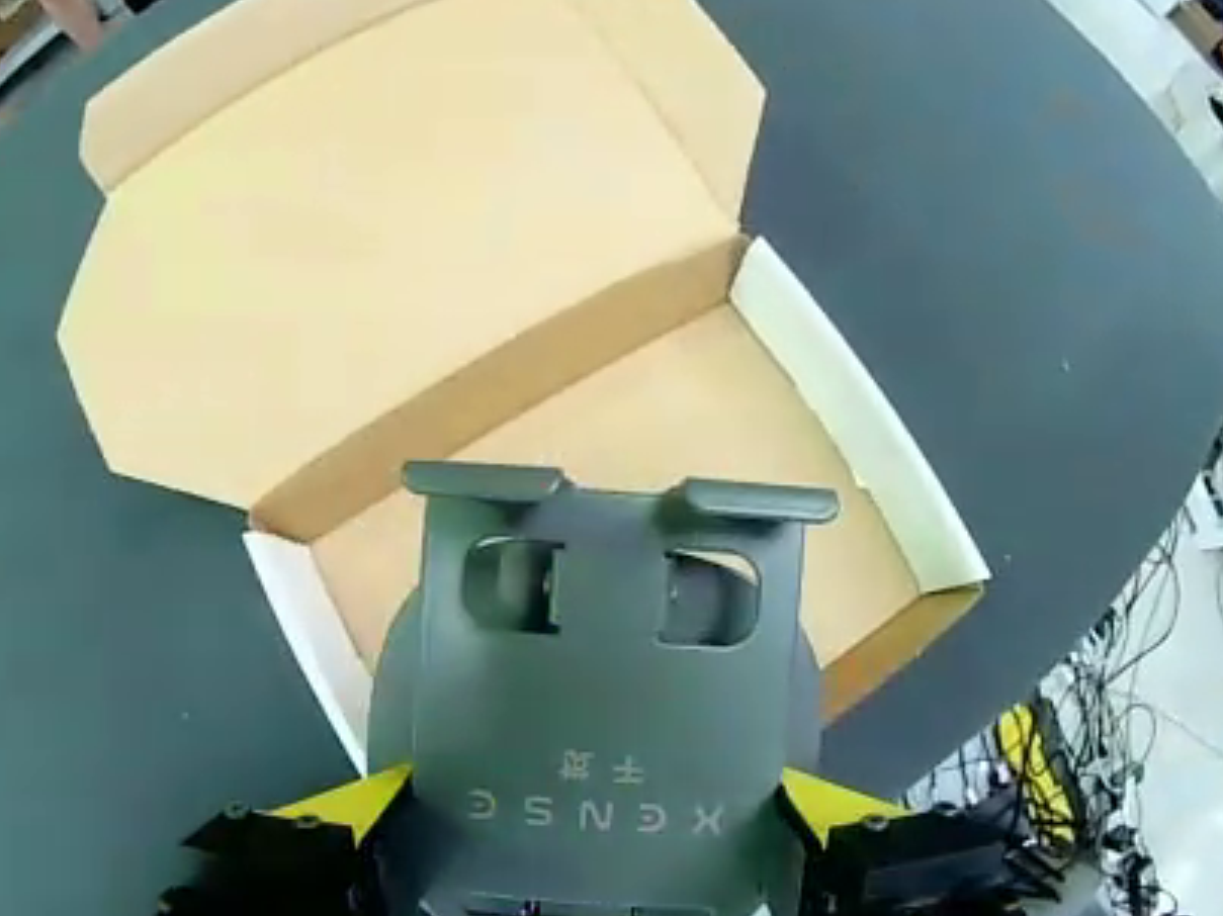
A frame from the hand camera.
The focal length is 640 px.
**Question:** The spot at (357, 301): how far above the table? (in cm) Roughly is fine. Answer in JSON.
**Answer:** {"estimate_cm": 5}

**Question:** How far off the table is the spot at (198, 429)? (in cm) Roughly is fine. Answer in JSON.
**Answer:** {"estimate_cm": 5}

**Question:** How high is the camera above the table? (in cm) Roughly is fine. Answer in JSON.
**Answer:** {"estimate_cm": 22}

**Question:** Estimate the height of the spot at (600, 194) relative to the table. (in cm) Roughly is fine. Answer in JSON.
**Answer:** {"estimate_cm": 5}

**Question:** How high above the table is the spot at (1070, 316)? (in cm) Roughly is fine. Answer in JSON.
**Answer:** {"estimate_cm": 0}

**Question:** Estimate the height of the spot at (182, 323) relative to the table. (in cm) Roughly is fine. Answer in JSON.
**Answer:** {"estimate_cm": 6}

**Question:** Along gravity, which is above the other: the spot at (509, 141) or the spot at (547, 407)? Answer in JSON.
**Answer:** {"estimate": "spot at (509, 141)"}

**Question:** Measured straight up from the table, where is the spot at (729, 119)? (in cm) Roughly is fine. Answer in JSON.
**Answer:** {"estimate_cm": 6}

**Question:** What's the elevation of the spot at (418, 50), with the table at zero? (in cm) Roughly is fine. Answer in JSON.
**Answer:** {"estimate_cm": 7}

